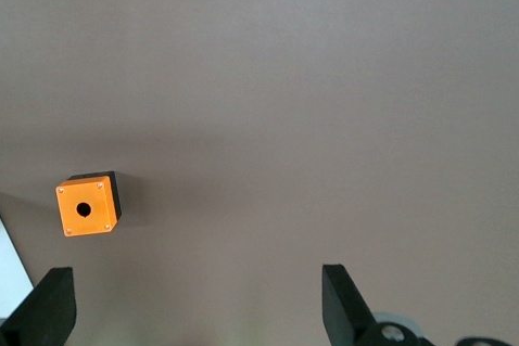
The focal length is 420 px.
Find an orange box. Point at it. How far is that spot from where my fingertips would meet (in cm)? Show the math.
Where the fingertips would meet: pixel (198, 271), depth ~ 16.4 cm
Orange box: pixel (87, 197), depth ~ 61.5 cm
Forward = object depth - fingertip depth = 61.5 - 16.4 = 45.1 cm
Right of the fingertips ~ -19.3 cm
Down from the fingertips ~ 5.6 cm
Straight-line distance = sqrt(forward**2 + right**2 + down**2) = sqrt(45.1**2 + (-19.3)**2 + 5.6**2) = 49.4 cm
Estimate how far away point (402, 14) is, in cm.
63.5
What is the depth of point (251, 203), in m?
0.680
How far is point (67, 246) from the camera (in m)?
0.694
